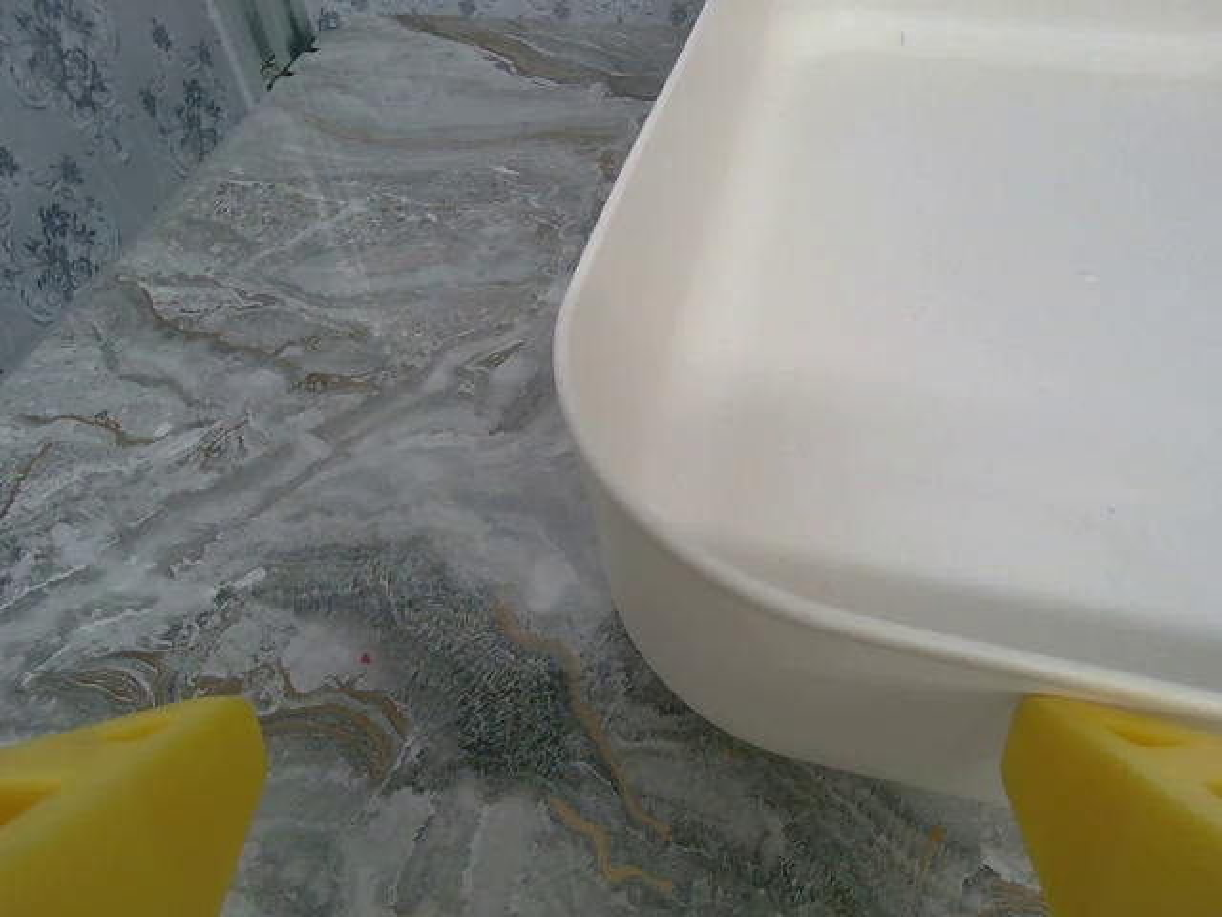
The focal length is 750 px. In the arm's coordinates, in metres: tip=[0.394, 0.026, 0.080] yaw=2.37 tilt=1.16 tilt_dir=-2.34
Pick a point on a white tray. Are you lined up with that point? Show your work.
White tray: at (888, 335)
Where the gripper would land if it went straight down: (635, 863)
Gap right in the picture: about 0.078 m
Gap up in the picture: about 0.142 m
Picture right, in the arm's axes = (cos(yaw), sin(yaw)) = (cos(2.37), sin(2.37)) = (-0.717, 0.697)
Picture up, in the arm's axes = (-sin(yaw), cos(yaw)) = (-0.697, -0.717)
Move = gap right * picture right + gap up * picture up = 0.078 * (-0.717, 0.697) + 0.142 * (-0.697, -0.717) = (-0.155, -0.047) m
Target = tip + move = (0.394, 0.026) + (-0.155, -0.047) = (0.239, -0.021) m
Length of the move = sqrt((-0.155)^2 + (-0.047)^2) = 0.162 m
Lined up (within 0.02 m)? 0.162 >= 0.02, so no
